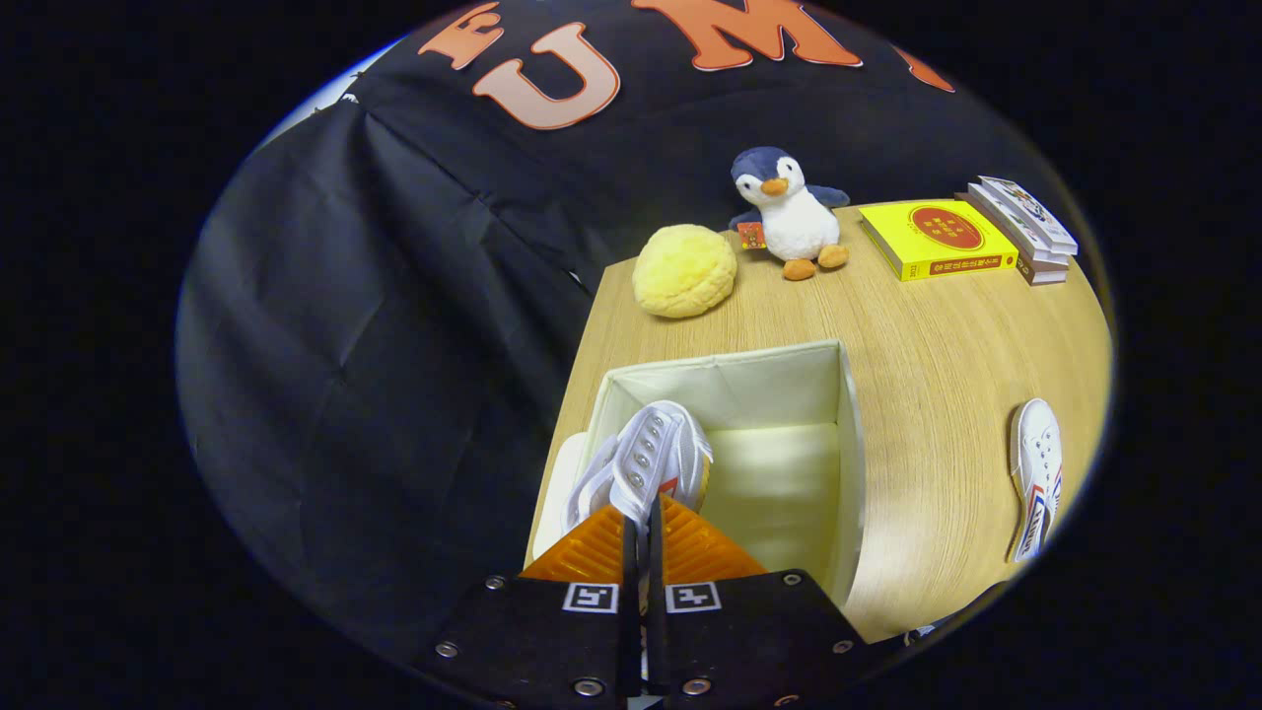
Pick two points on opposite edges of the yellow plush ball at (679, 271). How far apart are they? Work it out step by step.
Real span ≈ 14.1 cm
Endpoints: (633, 271), (735, 271)
Apparent span = 735 - 633 = 102 px
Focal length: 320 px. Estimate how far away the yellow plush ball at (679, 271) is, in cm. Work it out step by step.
Distance = focal length · real span / apparent span = 320 · 14.1 / 102 = 44.2 cm
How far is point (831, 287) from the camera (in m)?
0.38
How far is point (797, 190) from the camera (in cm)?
32.8
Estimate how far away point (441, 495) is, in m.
0.54
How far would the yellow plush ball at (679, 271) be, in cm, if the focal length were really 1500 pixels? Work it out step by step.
Distance = focal length · real span / apparent span = 1500 · 14.1 / 102 = 207.4 cm
